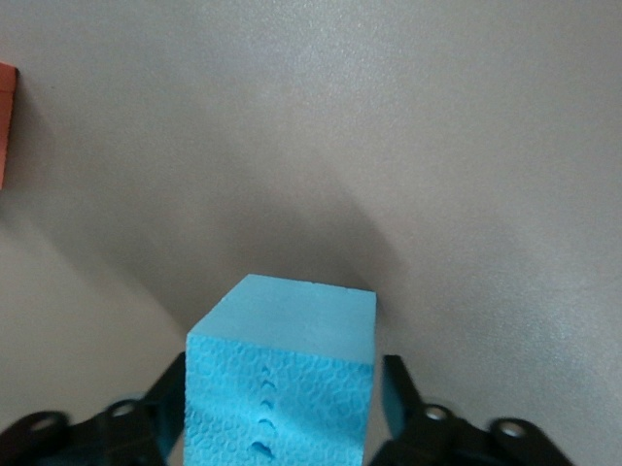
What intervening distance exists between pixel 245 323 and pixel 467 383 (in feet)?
0.363

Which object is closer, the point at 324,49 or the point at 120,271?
the point at 324,49

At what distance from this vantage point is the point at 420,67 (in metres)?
0.146

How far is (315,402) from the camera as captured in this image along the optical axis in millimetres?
114

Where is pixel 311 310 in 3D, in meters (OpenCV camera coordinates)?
(-0.001, 0.027, 0.141)

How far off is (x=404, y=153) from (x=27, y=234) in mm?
185

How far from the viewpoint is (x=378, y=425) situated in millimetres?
182

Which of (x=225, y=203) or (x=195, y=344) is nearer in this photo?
(x=195, y=344)

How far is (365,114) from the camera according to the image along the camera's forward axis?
0.152m

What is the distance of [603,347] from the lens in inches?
6.28

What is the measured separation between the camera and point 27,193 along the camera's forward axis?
18.1 cm

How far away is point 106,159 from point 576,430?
24.7cm

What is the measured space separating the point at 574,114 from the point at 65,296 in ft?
0.800

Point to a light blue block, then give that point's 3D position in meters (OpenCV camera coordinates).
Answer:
(280, 383), at (-0.010, 0.045, 0.114)

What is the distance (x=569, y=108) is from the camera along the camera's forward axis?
14.2 centimetres

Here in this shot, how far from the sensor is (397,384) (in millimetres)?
130

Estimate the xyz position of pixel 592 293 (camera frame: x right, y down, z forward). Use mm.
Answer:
(116, 24, 155)

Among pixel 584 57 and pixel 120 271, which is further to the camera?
pixel 120 271
